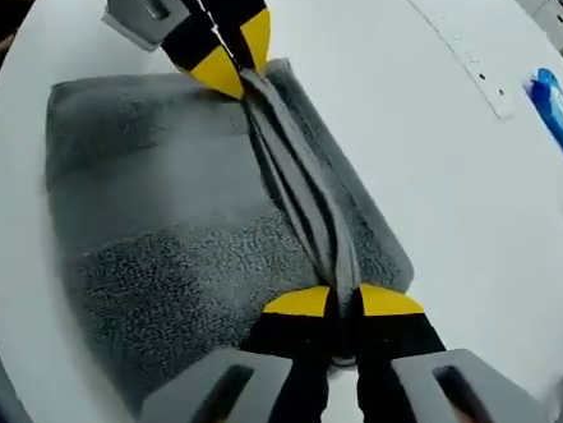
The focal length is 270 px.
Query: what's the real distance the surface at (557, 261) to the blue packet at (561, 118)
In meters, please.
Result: About 0.218 m.
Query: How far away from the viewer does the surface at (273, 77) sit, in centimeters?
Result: About 16.1 cm.
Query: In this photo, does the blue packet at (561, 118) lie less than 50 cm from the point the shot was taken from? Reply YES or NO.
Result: YES.
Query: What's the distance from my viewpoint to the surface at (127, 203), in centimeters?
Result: About 12.2 cm.
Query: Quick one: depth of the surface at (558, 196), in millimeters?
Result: About 193 mm.
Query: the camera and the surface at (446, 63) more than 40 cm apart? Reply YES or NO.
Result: NO.
